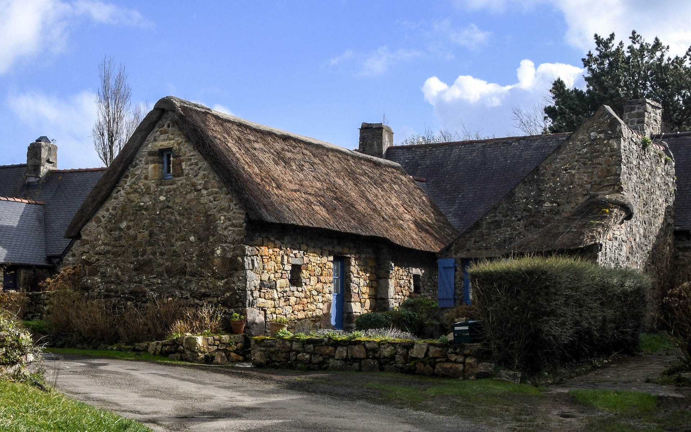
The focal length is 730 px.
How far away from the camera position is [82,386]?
9469 millimetres

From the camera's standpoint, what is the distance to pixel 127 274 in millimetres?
16375

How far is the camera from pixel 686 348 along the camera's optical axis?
36.0ft

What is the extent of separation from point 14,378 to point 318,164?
1192 cm

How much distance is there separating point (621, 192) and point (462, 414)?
995 centimetres

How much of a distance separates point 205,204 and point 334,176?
4.64 meters

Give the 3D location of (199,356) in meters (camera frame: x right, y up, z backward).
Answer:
(-2.64, -2.54, -13.29)

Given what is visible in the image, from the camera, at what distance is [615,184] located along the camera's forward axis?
17.0m

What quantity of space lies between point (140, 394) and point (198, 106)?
29.9 ft

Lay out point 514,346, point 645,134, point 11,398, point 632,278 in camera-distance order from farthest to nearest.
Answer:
point 645,134 → point 632,278 → point 514,346 → point 11,398

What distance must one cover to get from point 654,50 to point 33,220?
27007mm

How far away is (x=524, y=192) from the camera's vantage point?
18016 mm

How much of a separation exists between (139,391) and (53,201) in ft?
60.1

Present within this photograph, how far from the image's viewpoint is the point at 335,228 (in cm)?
1611

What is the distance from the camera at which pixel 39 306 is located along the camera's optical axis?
56.0 ft

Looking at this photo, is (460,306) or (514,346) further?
(460,306)

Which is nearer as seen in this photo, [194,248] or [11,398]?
[11,398]

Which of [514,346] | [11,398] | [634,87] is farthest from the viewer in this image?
[634,87]

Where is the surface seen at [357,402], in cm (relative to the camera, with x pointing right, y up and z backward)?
(16, -235, -924)

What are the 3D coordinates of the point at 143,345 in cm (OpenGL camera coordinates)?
(-393, -252, -1428)

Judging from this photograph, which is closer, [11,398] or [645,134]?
[11,398]

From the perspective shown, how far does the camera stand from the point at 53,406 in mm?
6891

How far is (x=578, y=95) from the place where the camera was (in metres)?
33.0
